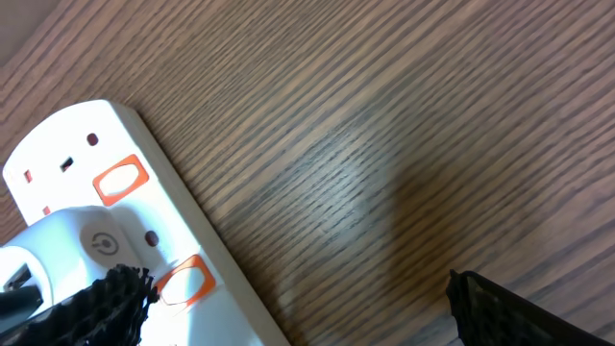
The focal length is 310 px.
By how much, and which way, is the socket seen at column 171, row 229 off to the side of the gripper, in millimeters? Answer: Approximately 55 millimeters to the left.
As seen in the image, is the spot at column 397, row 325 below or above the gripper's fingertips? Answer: In the image, the spot at column 397, row 325 is below the gripper's fingertips.
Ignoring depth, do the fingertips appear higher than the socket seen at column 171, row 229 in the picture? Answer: No.
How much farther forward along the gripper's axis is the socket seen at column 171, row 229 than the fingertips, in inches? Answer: About 1.4 inches along the axis.
